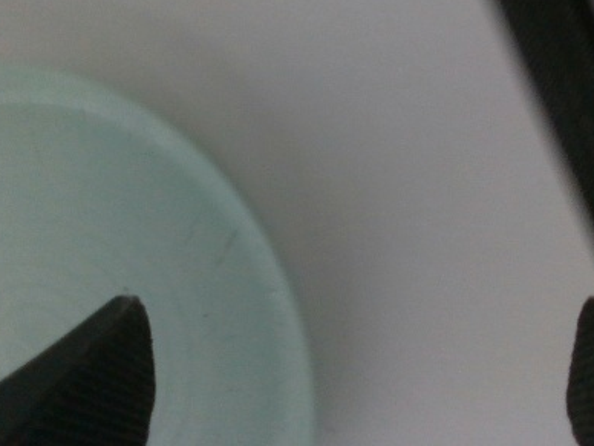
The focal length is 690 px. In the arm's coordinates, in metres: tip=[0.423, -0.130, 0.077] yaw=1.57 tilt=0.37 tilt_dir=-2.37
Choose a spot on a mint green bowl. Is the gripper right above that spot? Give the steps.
Mint green bowl: pixel (32, 203)
Where the gripper would land: (419, 257)
Error right in the picture ≈ -0.115 m
Error up in the picture ≈ 0.012 m
Picture right, in the arm's axes = (cos(yaw), sin(yaw)) = (cos(1.57), sin(1.57)) = (0.001, 1.000)
Picture up, in the arm's axes = (-sin(yaw), cos(yaw)) = (-1.000, 0.001)
Move = error right * picture right + error up * picture up = -0.115 * (0.001, 1.000) + 0.012 * (-1.000, 0.001) = (-0.012, -0.115) m
Goal = tip + move = (0.423, -0.130) + (-0.012, -0.115) = (0.411, -0.245) m
Length of the move = sqrt((-0.012)^2 + (-0.115)^2) = 0.116 m
Lined up (within 0.02 m)? 0.116 >= 0.02, so no
